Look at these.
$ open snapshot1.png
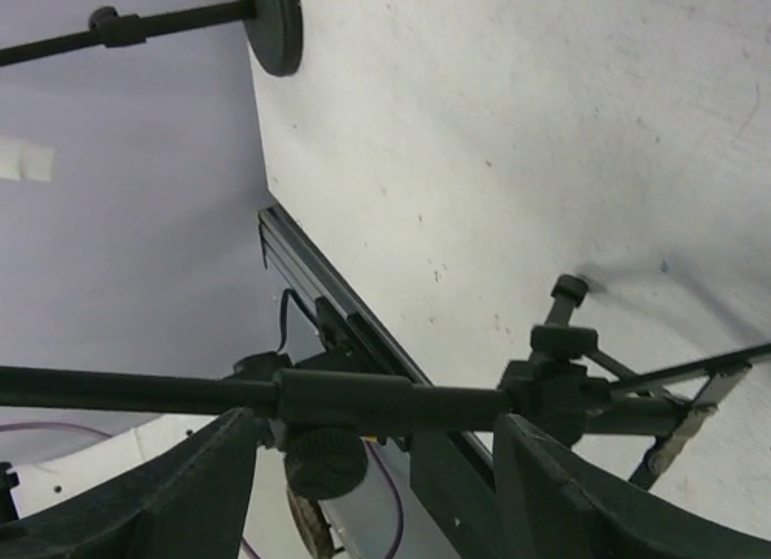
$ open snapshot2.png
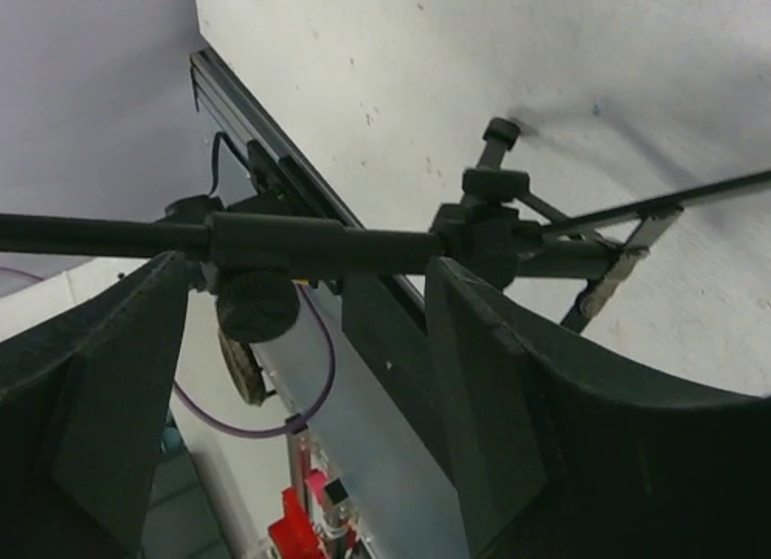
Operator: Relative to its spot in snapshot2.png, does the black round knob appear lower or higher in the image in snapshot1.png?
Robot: Lower
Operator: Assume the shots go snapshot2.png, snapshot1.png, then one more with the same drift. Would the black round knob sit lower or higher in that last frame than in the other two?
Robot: Lower
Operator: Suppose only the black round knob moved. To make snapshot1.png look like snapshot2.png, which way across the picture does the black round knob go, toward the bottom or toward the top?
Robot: Toward the top
